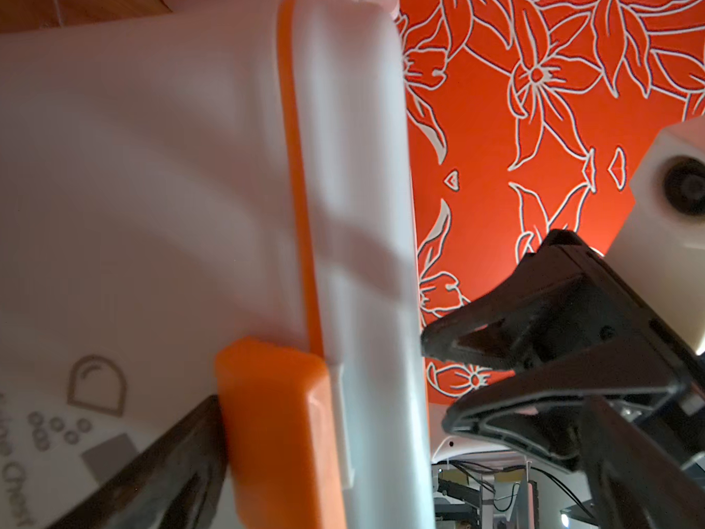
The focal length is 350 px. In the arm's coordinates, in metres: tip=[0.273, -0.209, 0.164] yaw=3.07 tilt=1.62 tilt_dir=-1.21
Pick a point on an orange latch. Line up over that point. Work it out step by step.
Orange latch: at (278, 442)
Spot straight below the gripper: (111, 446)
Error right in the picture ≈ -0.007 m (as if seen from straight overhead; perspective puts the point's pixel right of the landing spot)
Error up in the picture ≈ -0.019 m
Picture right, in the arm's axes = (cos(yaw), sin(yaw)) = (cos(3.07), sin(3.07)) = (-0.997, 0.072)
Picture up, in the arm's axes = (-sin(yaw), cos(yaw)) = (-0.072, -0.997)
Move = error right · picture right + error up · picture up = -0.007 · (-0.997, 0.072) + (-0.019) · (-0.072, -0.997) = (0.008, 0.018) m
New position = tip + move = (0.273, -0.209) + (0.008, 0.018) = (0.281, -0.191) m
Length of the move = √(0.008² + 0.018²) = 0.01970 m
Lined up before the move (within 0.02 m)? 0.01970 < 0.02, so yes
